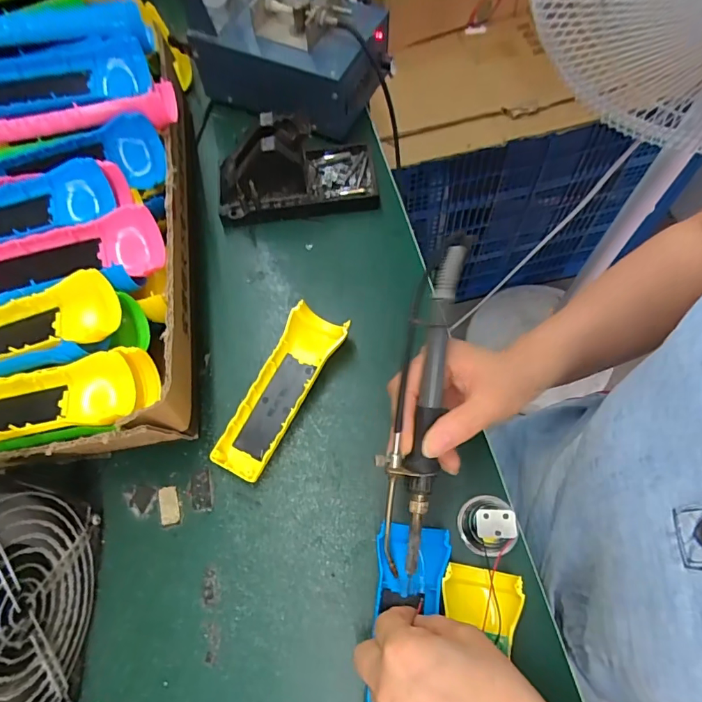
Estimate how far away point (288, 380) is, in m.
0.349
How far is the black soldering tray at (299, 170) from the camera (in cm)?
42.4
